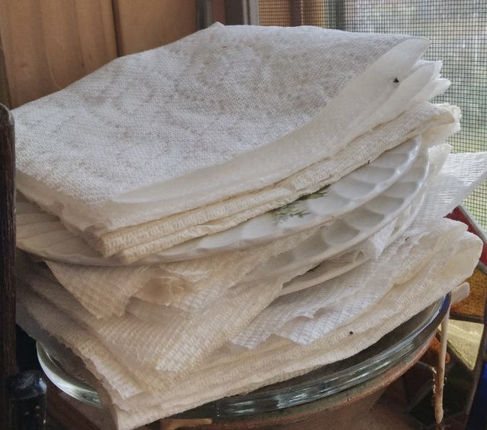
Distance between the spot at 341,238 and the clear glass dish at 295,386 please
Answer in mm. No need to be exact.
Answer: 88
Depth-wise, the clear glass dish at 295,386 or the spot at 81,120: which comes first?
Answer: clear glass dish at 295,386
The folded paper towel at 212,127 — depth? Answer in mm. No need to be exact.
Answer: 573
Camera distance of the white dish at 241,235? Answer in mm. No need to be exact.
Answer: 510
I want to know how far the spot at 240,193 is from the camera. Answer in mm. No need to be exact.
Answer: 524
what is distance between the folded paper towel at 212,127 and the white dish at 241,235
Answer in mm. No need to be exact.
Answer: 92
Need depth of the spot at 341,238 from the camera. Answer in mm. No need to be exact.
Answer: 534
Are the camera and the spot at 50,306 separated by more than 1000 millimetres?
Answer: No
